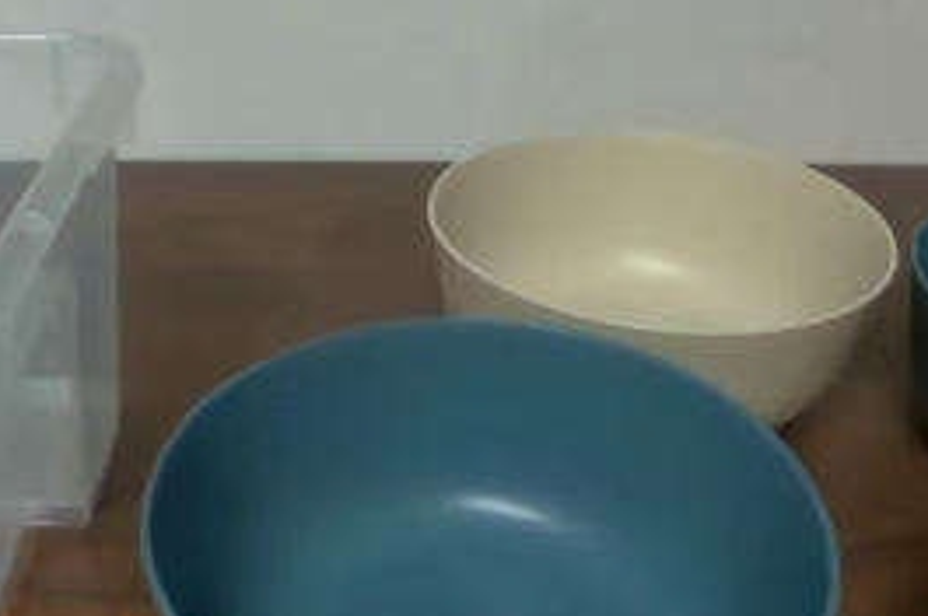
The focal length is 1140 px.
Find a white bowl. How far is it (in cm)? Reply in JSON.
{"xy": [667, 243], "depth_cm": 48.7}
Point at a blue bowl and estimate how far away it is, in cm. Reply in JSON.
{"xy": [495, 561], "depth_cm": 35.0}
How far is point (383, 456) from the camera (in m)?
0.352
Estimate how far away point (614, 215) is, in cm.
48.6
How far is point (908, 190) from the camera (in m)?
0.585
